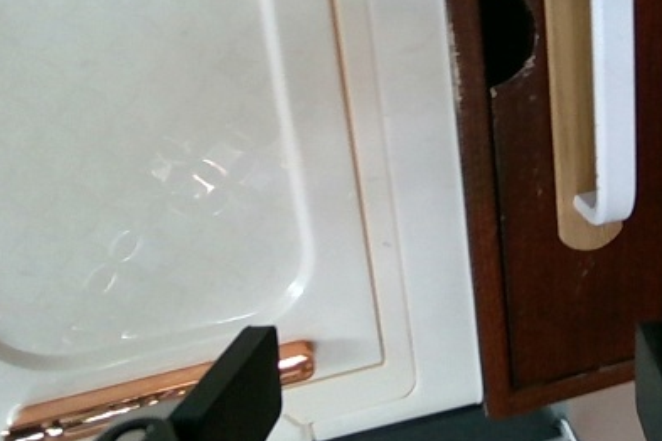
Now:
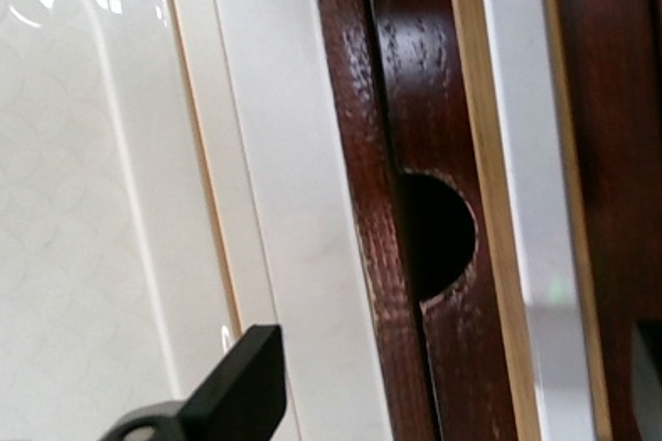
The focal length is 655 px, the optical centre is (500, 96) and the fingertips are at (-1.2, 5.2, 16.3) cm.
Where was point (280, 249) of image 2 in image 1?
[386, 43]
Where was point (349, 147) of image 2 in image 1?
out of view
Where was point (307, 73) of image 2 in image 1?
out of view
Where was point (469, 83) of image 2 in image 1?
out of view
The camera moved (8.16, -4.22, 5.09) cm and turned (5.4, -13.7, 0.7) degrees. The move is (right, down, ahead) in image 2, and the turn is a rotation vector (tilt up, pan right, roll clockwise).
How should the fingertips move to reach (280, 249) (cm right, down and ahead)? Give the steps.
Same point in image 1: (386, 43)
Lens distortion: small
With the camera's turn undone = (386, 43) rotated by (-5.4, 13.7, -0.7) degrees = (544, 106)
Parallax in x = 544 − 280 = 264 px
Pixels from centre = 544 − 500 = 44 px
Depth = (focal length × move right − pixels from centre × move ahead) / parallax = (655 × 8.16 − 44 × 5.09) / 264 = (5344.8 − 223.96) / 264 = 5120.84 / 264 = 19.4 cm
Right of the camera = (x − centre x) × depth / focal length = (280 − 500) × 19.4 / 655 = -6.5 cm
Down from the camera = (y − centre y) × depth / focal length = (249 − 96) × 19.4 / 655 = 4.5 cm
From the fingertips = (right, down, depth) − fingertips = (-6.5, 4.5, 19.4) − (-1.2, 5.2, 16.3) = (-5.3, -0.7, 3.1) cm
Between the fingers? no
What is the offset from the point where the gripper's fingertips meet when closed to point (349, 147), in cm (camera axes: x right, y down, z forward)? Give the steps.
Same point in image 1: out of view, so can't triangulate
Depth ≈ 19.0 cm
Right of the camera = (x − centre x) × depth / focal length = (349 − 500) × 19.0 / 655 = -4.4 cm
Down from the camera = (y − centre y) × depth / focal length = (147 − 96) × 19.0 / 655 = 1.5 cm
From the fingertips = (right, down, depth) − fingertips = (-4.4, 1.5, 19.0) − (-1.2, 5.2, 16.3) = (-3.2, -3.7, 2.7) cm
Between the fingers? no
